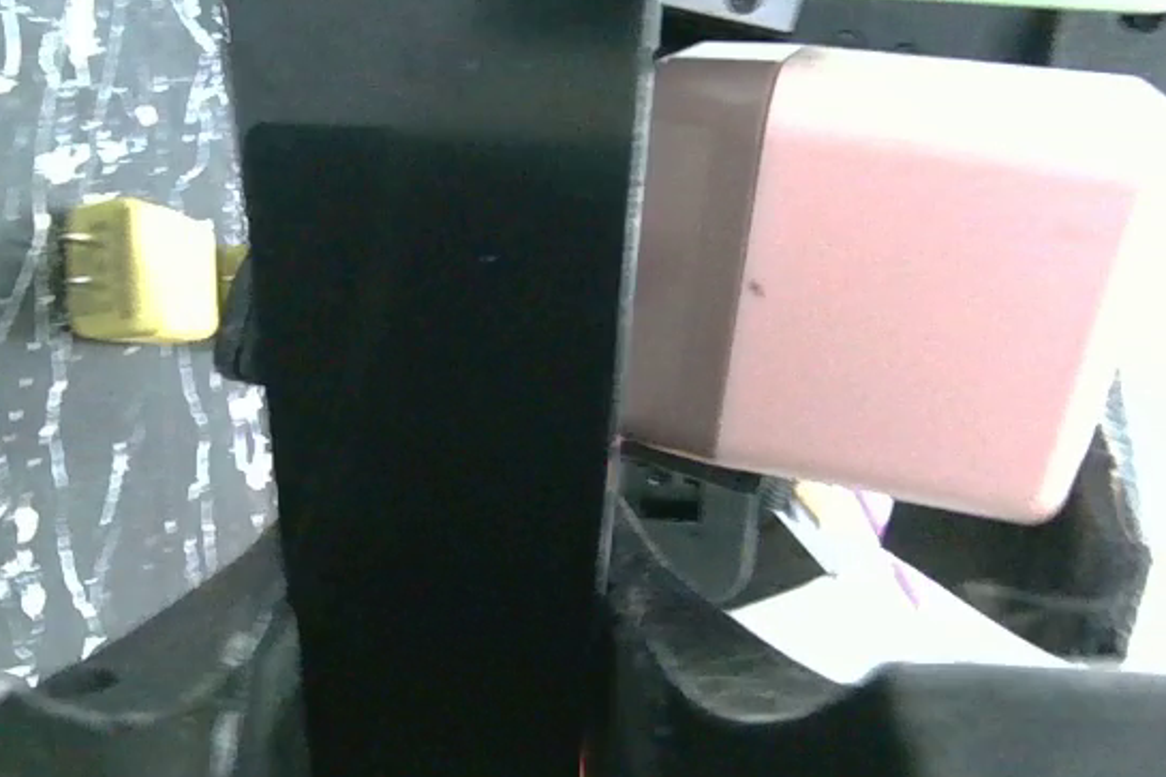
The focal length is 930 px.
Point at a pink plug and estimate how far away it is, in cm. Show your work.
Location: (884, 277)
Edge pixels: (867, 489), (913, 59)
Apparent size = sqrt((913 - 867)**2 + (489 - 59)**2) = 432 px
Actual size ~ 4.6 cm
Distance = focal length * actual size / apparent size = 930 * 4.6 / 432 = 9.9 cm
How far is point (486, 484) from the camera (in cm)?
8.5
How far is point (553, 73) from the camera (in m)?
0.069
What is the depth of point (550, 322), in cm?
7.8
